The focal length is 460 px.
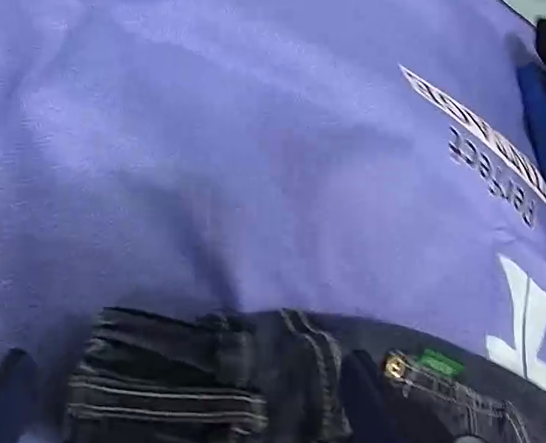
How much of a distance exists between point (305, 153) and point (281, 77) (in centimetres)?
4.0

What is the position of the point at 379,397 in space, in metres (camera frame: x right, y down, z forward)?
(0.023, 0.036, 0.090)

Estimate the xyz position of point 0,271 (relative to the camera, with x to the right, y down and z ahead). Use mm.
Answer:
(-85, 16, 126)

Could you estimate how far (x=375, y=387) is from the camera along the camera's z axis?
9.3 cm

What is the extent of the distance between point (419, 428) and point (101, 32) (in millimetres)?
189

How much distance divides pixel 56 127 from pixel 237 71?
0.088 metres

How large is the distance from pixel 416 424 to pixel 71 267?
0.113m

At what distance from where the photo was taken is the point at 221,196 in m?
0.177

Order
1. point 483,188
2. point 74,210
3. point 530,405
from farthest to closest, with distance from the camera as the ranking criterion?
point 483,188 → point 530,405 → point 74,210

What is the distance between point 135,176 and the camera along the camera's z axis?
161mm

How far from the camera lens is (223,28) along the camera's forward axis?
0.210 meters

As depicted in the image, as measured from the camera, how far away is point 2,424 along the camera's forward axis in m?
0.074

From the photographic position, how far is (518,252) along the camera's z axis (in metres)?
0.271

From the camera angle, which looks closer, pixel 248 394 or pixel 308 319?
pixel 248 394

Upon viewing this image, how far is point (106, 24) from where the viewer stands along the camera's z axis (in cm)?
18.3

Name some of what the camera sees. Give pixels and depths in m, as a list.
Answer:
- purple printed sheet (112, 117): 0.166 m

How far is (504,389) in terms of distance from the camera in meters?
0.214

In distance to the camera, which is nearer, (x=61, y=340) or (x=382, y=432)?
(x=382, y=432)
